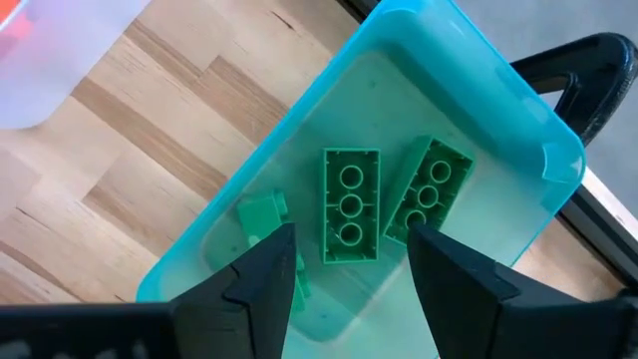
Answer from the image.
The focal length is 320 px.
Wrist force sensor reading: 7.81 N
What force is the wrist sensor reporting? The wrist sensor is reporting a force of 7.81 N.
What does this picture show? A robot gripper is positioned over a translucent blue-green bin holding green toy bricks, on a wood-patterned surface.
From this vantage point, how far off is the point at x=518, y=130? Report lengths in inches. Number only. 6.8
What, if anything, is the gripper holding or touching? Nothing clearly held
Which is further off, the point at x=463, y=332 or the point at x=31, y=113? point at x=31, y=113
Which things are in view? Green toy bricks, a teal bin, part of a whitish container, black gripper fingers, a black handle-like part, a wood-patterned surface
